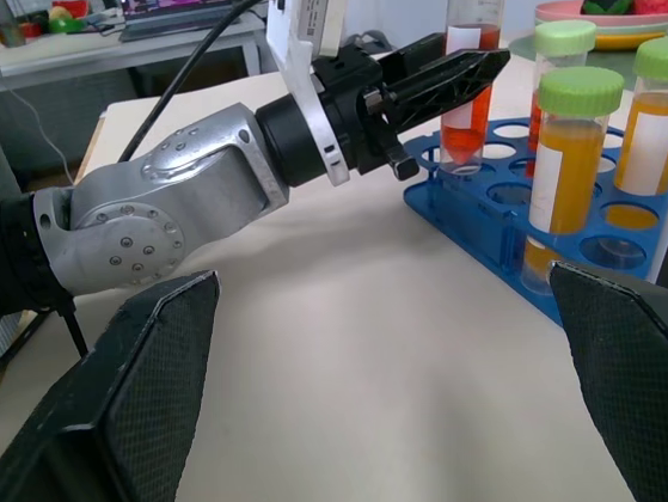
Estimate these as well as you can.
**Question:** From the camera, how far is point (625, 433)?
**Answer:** Depth: 7.3 cm.

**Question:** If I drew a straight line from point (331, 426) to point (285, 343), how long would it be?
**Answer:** Estimated: 5.7 cm.

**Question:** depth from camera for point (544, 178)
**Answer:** About 23.2 cm from the camera.

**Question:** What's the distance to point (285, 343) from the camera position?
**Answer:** Around 25.0 cm.

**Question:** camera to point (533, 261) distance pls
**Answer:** That's 24.9 cm.

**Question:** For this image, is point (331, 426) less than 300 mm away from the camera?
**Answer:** Yes

